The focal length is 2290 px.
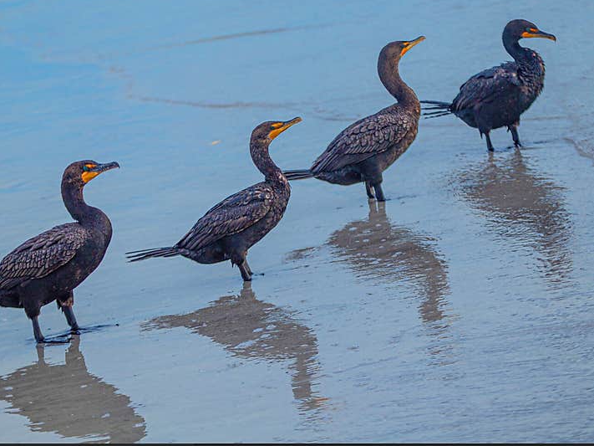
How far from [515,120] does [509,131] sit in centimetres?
114

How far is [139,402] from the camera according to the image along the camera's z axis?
11.6 meters

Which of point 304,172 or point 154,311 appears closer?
point 154,311

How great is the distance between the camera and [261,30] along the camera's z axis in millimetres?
34753

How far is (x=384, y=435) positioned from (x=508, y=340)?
1.70 meters

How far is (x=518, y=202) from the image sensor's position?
16712 millimetres

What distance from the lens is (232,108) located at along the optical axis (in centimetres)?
2612

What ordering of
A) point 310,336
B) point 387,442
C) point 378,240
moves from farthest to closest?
1. point 378,240
2. point 310,336
3. point 387,442

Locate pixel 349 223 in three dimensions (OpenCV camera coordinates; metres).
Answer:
(0.40, 0.01, 17.55)

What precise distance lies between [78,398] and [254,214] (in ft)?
12.8

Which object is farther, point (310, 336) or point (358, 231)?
point (358, 231)

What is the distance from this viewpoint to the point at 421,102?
21.3 meters

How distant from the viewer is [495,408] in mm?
9886

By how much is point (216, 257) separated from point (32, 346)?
200 centimetres

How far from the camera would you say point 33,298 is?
47.5ft

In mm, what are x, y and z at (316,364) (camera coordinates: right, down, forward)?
(99, 730, 11851)

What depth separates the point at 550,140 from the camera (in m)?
20.0

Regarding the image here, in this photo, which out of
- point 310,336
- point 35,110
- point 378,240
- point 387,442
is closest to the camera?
point 387,442

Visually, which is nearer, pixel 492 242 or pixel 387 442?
pixel 387 442

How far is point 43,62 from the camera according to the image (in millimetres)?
34736
